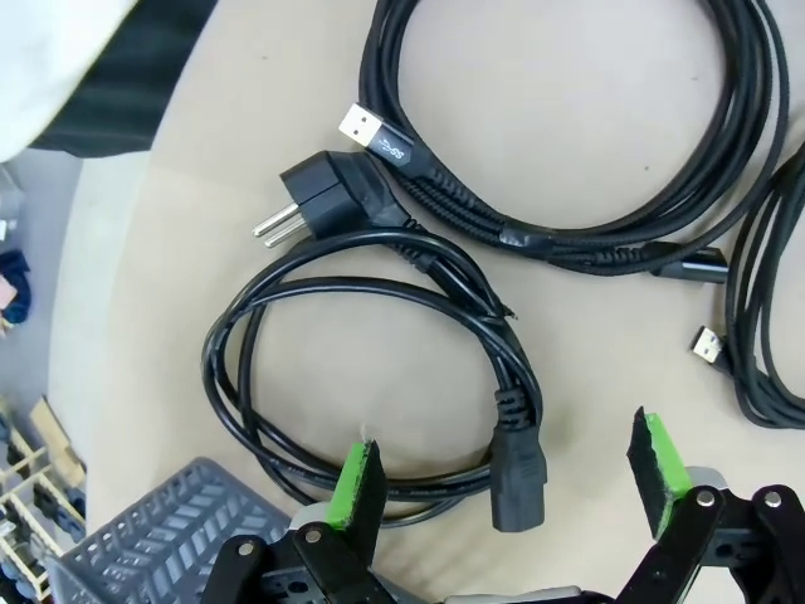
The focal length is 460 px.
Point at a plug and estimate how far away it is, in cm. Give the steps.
Location: (340, 191)
Edges: (322, 151), (334, 235)
Apparent size = √((334 - 322)² + (235 - 151)²) = 85 px
True size ≈ 3.2 cm
Distance = focal length × true size / apparent size = 460 × 3.2 / 85 = 17.3 cm
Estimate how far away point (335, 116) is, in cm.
18.4
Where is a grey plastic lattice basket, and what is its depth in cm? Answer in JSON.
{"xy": [152, 556], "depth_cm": 18.0}
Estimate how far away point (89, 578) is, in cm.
14.8
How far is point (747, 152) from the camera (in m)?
0.14
